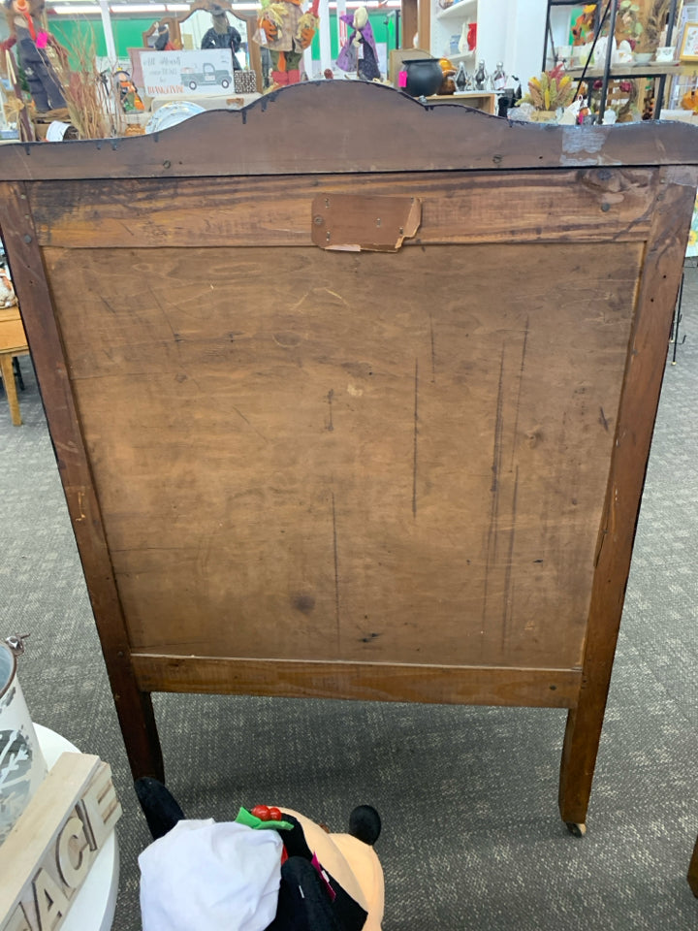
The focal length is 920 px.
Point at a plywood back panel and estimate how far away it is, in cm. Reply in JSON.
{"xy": [350, 442], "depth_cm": 179.3}
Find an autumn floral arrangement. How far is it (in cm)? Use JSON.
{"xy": [550, 91], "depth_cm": 333.1}
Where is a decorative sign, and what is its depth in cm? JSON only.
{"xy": [186, 73], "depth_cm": 362.5}
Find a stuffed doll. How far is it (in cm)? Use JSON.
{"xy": [360, 47], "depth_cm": 399.6}
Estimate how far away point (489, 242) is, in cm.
167.2
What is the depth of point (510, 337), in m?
1.72
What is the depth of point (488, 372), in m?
1.74
